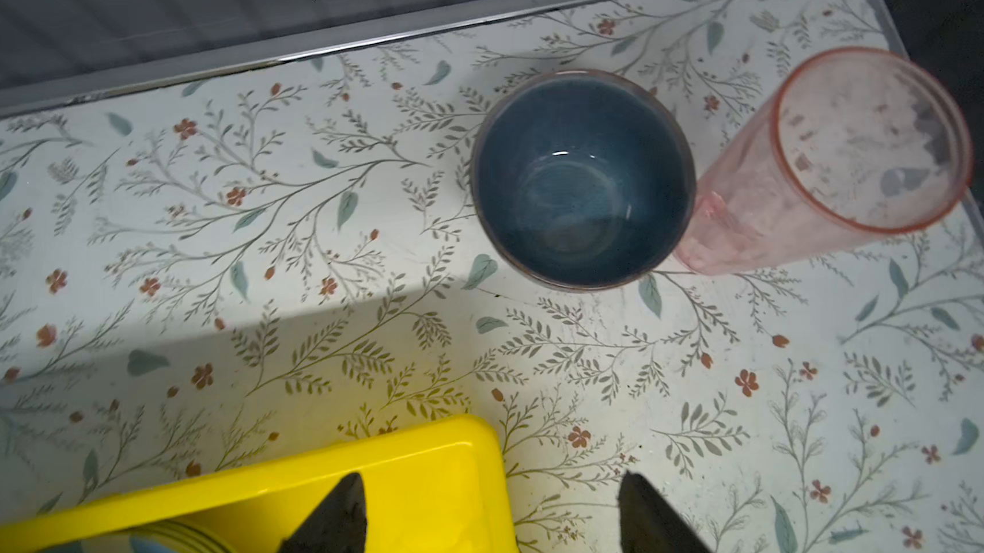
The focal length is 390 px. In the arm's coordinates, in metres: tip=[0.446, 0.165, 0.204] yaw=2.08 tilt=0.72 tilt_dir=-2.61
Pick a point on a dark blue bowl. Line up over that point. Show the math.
Dark blue bowl: at (582, 183)
Going straight down, the gripper lands at: (495, 440)
Gap right in the picture ≈ 0.069 m
Gap up in the picture ≈ 0.167 m
Picture right, in the arm's axes = (cos(yaw), sin(yaw)) = (cos(2.08), sin(2.08)) = (-0.487, 0.873)
Picture up, in the arm's axes = (-sin(yaw), cos(yaw)) = (-0.873, -0.487)
Move = gap right × picture right + gap up × picture up = 0.069 × (-0.487, 0.873) + 0.167 × (-0.873, -0.487) = (-0.179, -0.021) m
New position = tip + move = (0.446, 0.165) + (-0.179, -0.021) = (0.267, 0.144) m
Length of the move = √((-0.179)² + (-0.021)²) = 0.180 m
Lined up before moving (within 0.02 m)? 0.180 ≥ 0.02, so no
